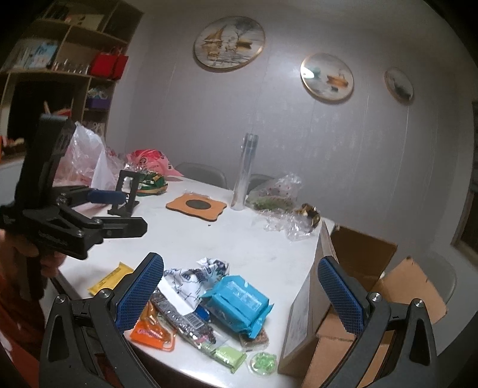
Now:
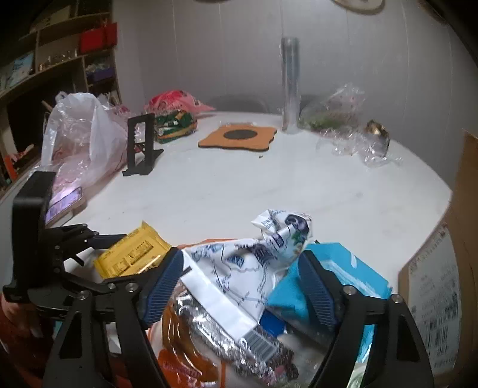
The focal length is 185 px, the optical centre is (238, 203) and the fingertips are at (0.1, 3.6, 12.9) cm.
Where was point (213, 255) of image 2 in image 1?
[175, 272]
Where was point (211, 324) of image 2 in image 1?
[168, 306]
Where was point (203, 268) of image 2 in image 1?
[167, 279]
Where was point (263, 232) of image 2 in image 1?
[202, 268]
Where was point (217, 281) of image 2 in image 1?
[174, 287]
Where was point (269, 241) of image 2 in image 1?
[204, 269]
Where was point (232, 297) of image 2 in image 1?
[182, 295]
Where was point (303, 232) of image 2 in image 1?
[222, 269]
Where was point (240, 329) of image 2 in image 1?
[184, 311]
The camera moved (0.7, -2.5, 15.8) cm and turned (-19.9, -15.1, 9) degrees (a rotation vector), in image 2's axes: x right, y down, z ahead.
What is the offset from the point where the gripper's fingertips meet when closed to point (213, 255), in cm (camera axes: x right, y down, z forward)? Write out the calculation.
Same point in image 1: (175, 272)
Lens distortion: too large to triangulate
Depth ≈ 14.8 cm
Right of the camera ≈ -2.1 cm
Down from the camera ≈ 4.3 cm
Offset = (right, down, depth) − fingertips = (-2.1, 4.3, 14.8) − (0.1, 3.6, 12.9) = (-2.2, 0.7, 1.9) cm
Is that point where the fingertips would close? no
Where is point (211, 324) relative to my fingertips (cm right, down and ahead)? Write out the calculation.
Same point in image 1: (168, 306)
Lens distortion: too large to triangulate
Depth ≈ 12.2 cm
Right of the camera ≈ -2.2 cm
Down from the camera ≈ 9.6 cm
Offset = (right, down, depth) − fingertips = (-2.2, 9.6, 12.2) − (0.1, 3.6, 12.9) = (-2.3, 6.0, -0.7) cm
Is that point where the fingertips would close? no
